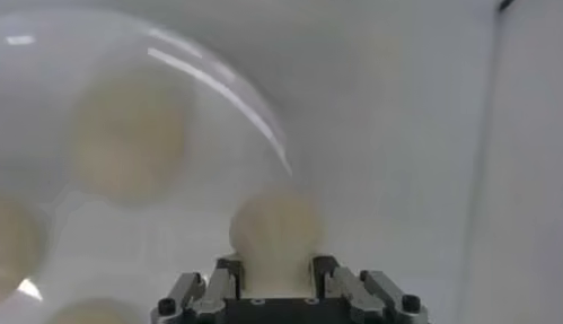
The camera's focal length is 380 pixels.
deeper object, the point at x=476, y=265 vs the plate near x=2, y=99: the point at x=476, y=265
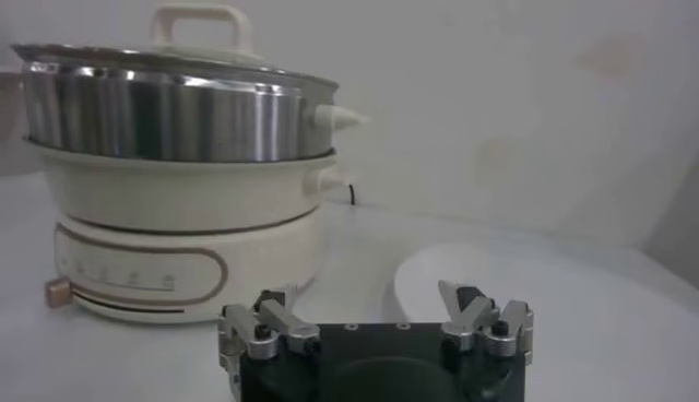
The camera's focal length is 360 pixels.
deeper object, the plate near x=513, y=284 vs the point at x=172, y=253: the plate near x=513, y=284
